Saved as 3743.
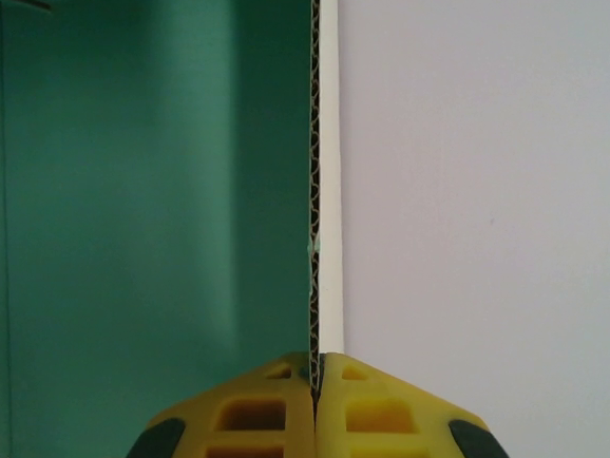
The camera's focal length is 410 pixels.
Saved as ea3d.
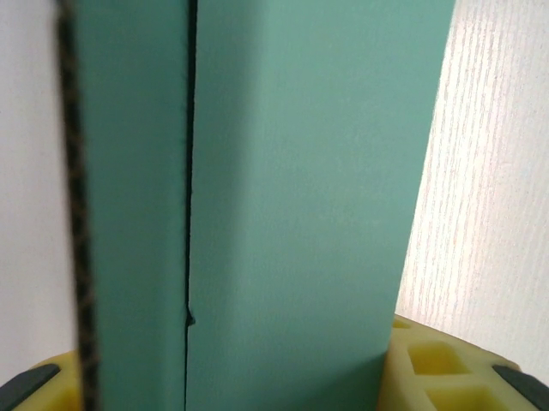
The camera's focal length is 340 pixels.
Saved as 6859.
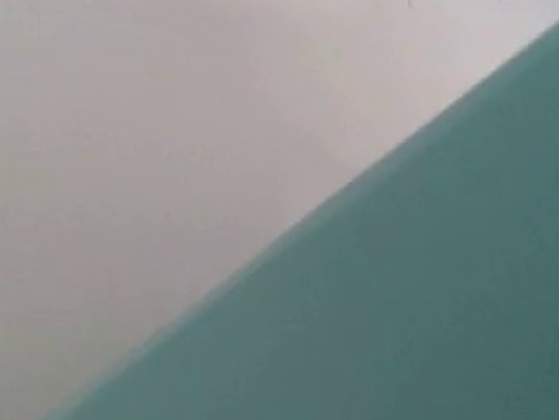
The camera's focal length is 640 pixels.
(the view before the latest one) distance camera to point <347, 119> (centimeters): 5.7
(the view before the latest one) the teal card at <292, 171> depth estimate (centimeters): 5.8
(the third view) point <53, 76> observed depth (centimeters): 21.4
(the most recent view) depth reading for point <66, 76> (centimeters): 21.8
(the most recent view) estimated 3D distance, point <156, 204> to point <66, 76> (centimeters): 5.3
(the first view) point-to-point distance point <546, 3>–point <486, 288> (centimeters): 29.7
